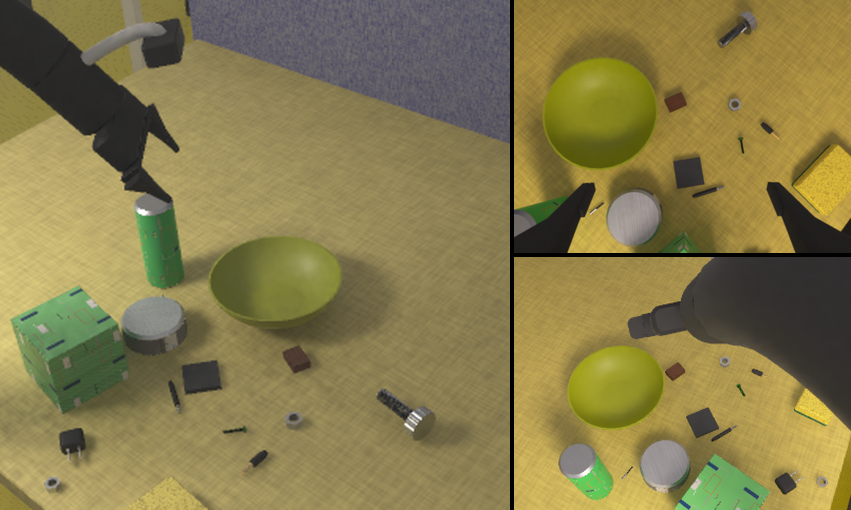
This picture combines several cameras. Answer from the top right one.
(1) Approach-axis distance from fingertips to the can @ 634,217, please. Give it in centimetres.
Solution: Approx. 16.7 cm.
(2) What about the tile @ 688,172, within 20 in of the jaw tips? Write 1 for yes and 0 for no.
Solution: 1
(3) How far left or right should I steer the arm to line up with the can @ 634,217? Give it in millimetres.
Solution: It comes to 71 mm to the left.
